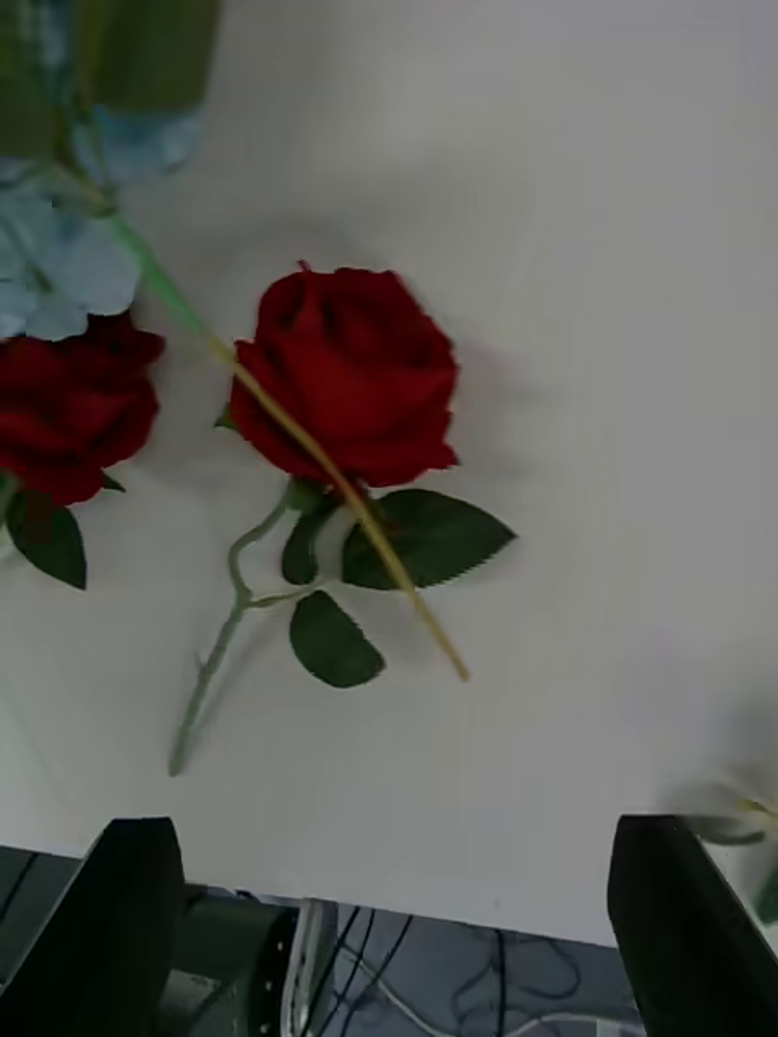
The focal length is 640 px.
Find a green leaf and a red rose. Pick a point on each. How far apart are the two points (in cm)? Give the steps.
Green leaf: pixel (320, 635), depth ≈ 25.9 cm
Red rose: pixel (365, 368), depth ≈ 18.9 cm
Difference in the image plane ≈ 9.4 cm
Depth difference = 25.9 − 18.9 = 7.0 cm
Total distance = √(difference in the image plane² + depth difference²) = √(9.4² + 7.0²) = 11.7 cm
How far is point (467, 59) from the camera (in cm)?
20.0
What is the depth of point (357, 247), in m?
0.232
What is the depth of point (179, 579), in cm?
32.0
